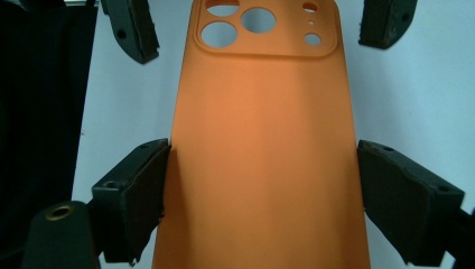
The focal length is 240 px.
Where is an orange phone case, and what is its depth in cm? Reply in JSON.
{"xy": [264, 201], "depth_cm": 7.9}
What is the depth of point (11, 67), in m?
0.255
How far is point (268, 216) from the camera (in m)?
0.078
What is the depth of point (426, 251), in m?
0.061
